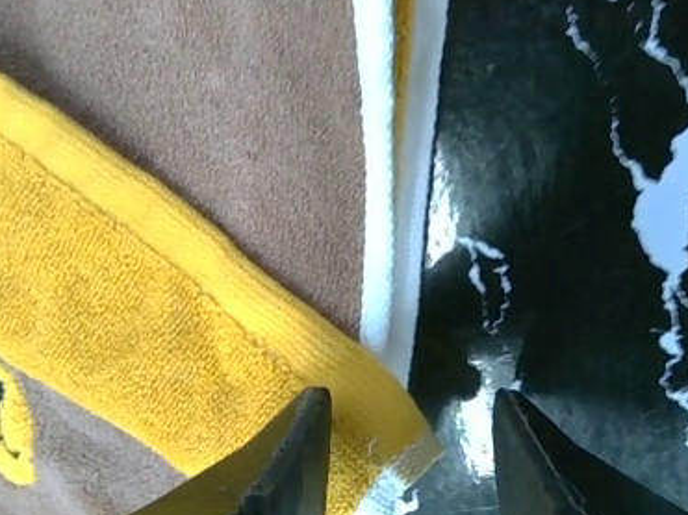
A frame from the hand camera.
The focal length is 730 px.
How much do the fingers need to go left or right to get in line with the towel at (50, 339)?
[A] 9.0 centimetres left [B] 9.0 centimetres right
A
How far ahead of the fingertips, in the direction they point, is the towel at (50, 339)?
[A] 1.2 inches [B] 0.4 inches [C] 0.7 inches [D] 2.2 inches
A
